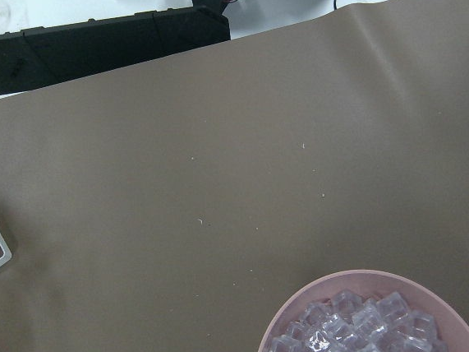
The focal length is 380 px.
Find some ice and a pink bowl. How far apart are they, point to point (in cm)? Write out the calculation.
Ice: pixel (347, 303), depth: about 37.6 cm
Pink bowl: pixel (366, 283), depth: about 36.4 cm
Difference in the image plane: about 2.9 cm
Depth difference = 37.6 - 36.4 = 1.2 cm
Straight-line distance = sqrt(difference in the image plane^2 + depth difference^2) = sqrt(2.9^2 + 1.2^2) = 3.1 cm
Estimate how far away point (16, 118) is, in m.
0.538
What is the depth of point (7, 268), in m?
0.453
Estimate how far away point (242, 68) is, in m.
0.558
